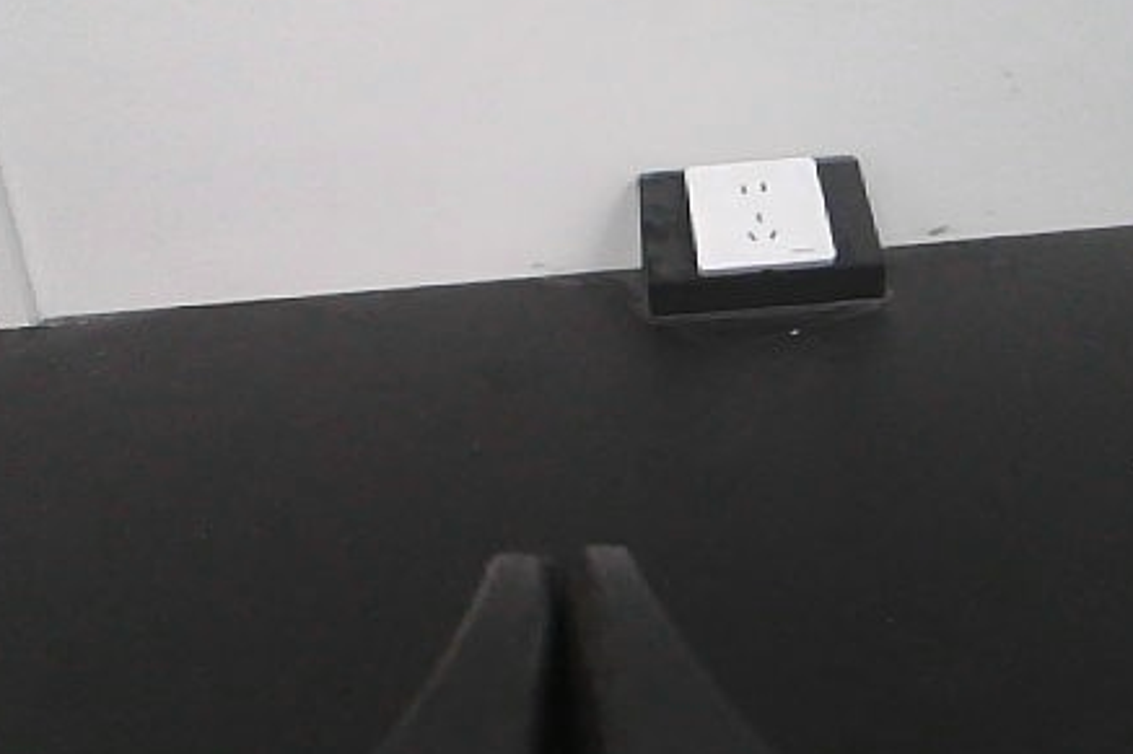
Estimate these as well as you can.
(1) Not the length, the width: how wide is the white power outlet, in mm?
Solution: 82
